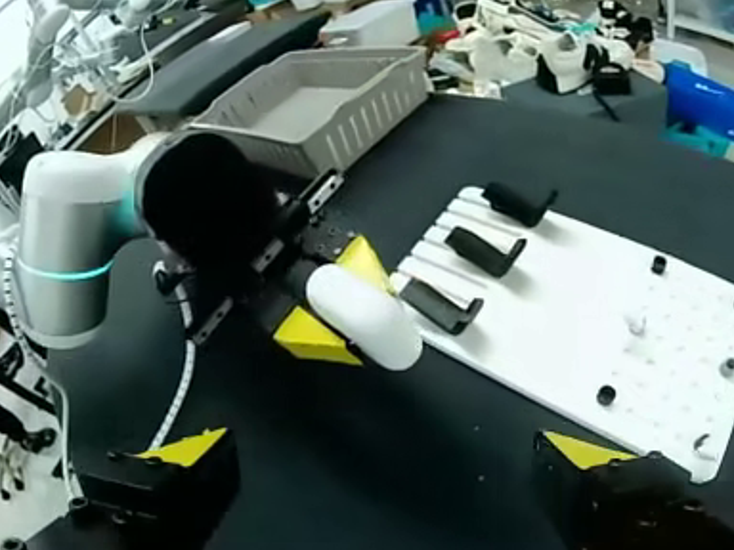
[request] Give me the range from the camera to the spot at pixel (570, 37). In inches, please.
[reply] 24.8 inches.
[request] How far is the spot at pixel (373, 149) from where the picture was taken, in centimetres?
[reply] 50.1 centimetres.
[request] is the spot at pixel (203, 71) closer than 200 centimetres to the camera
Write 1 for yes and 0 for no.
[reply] 1
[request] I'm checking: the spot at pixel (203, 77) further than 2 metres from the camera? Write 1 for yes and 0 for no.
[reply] 0
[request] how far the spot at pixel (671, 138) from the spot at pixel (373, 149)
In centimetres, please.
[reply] 103.9 centimetres.
